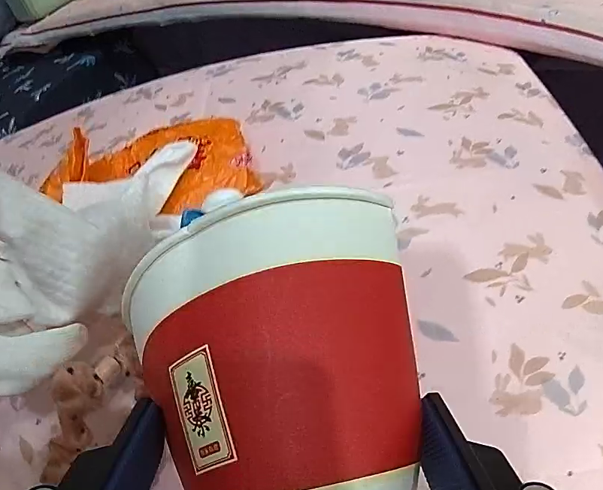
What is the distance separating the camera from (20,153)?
0.441 m

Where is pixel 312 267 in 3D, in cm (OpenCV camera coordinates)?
(0.2, 0.5, 10.4)

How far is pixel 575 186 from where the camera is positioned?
244mm

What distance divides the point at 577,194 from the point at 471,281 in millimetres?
96

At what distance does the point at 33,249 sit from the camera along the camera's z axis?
0.155 metres

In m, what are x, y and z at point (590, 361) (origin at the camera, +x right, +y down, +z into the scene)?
(0.131, 0.049, 0.176)

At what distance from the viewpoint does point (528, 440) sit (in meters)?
0.162

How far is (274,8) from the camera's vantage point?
475mm

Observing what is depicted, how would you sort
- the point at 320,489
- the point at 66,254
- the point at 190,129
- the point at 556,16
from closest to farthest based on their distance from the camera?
1. the point at 320,489
2. the point at 66,254
3. the point at 190,129
4. the point at 556,16

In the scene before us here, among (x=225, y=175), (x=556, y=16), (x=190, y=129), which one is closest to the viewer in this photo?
(x=225, y=175)

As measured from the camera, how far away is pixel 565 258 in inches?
8.43

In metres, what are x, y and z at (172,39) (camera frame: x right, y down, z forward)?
(-0.223, -0.368, 0.747)

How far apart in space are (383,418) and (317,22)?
18.56 inches

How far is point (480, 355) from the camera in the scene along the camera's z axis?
192 millimetres

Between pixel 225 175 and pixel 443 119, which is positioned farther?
pixel 443 119

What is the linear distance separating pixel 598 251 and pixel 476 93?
16.6 cm

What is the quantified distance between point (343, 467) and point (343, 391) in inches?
0.65

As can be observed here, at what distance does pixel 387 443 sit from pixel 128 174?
0.249 metres

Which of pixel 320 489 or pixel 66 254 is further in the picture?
pixel 66 254

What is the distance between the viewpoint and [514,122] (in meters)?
0.295

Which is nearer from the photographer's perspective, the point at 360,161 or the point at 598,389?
the point at 598,389

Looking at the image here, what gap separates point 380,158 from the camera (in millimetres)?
293

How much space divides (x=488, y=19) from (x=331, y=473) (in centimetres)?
41.9
